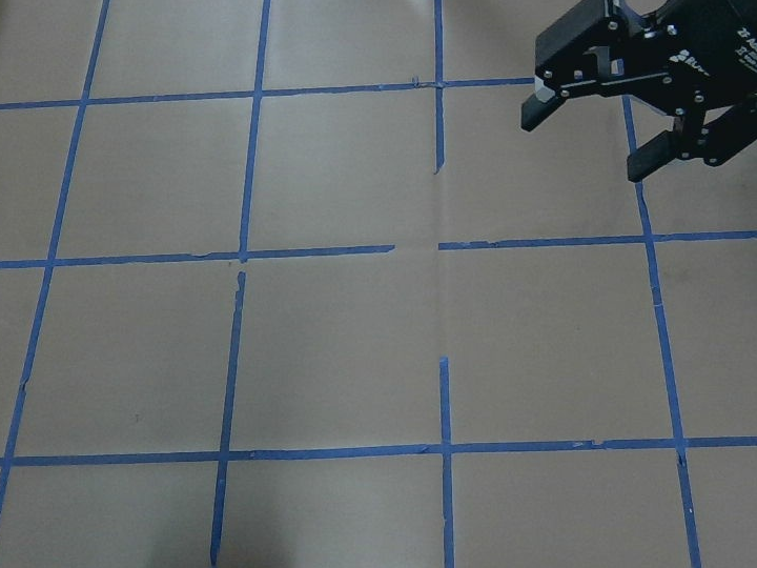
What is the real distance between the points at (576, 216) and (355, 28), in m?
0.415
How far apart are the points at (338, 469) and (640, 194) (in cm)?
48.3
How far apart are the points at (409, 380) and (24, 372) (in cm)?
44.4
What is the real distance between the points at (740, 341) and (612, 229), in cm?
18.9
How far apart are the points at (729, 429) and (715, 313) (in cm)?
13.1
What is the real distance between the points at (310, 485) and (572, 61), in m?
0.543
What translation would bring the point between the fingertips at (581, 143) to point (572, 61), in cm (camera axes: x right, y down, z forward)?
-2.2, -3.4, -7.9
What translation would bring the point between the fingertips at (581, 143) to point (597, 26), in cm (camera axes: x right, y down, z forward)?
-1.3, -4.6, -10.3
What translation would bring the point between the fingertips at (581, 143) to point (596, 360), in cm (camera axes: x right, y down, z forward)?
8.5, 19.0, 32.2
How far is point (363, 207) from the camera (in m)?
0.911
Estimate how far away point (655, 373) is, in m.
0.806
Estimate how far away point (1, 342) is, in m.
0.865
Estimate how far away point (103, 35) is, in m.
1.047
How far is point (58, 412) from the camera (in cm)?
82.6
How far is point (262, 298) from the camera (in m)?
0.867
